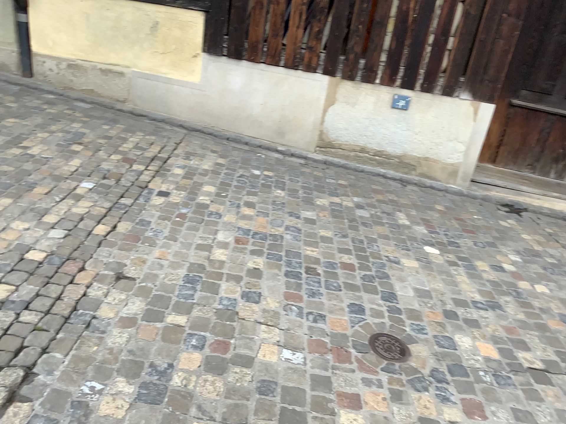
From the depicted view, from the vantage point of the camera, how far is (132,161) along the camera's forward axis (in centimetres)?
351

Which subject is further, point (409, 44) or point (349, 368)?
point (409, 44)

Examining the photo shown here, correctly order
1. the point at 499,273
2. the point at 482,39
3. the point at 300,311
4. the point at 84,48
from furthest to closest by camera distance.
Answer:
the point at 84,48
the point at 482,39
the point at 499,273
the point at 300,311

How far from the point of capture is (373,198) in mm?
3812

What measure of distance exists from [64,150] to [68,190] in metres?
0.67

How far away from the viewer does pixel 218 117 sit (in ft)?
14.6

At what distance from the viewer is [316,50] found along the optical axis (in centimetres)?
412

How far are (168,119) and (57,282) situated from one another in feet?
8.86

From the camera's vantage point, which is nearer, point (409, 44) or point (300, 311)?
point (300, 311)

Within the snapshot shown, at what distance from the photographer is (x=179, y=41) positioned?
4.22m

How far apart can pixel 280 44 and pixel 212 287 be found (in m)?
2.62

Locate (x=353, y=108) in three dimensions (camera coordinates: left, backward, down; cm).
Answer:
(-68, -426, -95)

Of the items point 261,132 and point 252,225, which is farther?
point 261,132

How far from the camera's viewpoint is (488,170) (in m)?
4.72

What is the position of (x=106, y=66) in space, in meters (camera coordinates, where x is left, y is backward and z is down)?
(1.62, -4.40, -1.37)

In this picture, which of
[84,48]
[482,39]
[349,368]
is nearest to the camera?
[349,368]

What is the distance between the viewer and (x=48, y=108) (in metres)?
4.18

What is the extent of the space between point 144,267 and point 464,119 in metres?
3.22

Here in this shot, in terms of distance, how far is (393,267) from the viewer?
281cm

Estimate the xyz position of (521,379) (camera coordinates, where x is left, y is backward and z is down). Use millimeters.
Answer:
(-1068, -2059, 736)

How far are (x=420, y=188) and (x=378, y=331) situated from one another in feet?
7.80

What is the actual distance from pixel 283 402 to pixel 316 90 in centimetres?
312

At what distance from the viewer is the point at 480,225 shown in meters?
3.70
